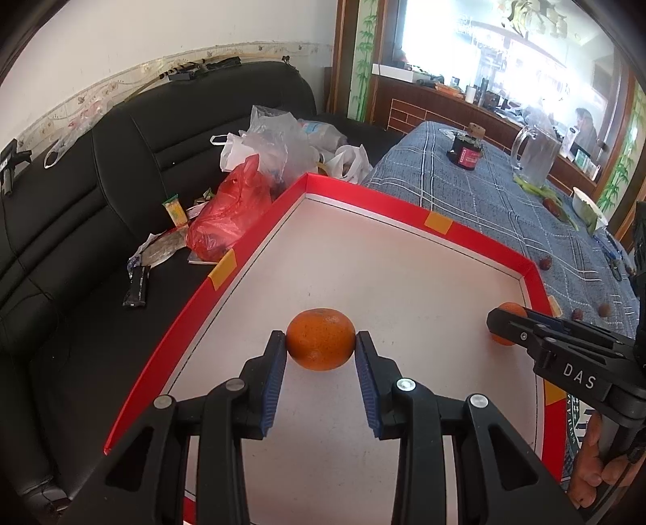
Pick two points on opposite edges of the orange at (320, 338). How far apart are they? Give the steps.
Actual span ≈ 3.0 cm
Opposite edges: (320, 308), (320, 371)
Span in pixels = 371 - 308 = 63 px
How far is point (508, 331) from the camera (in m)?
0.130
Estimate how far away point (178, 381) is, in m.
0.112
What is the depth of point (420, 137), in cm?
43.2
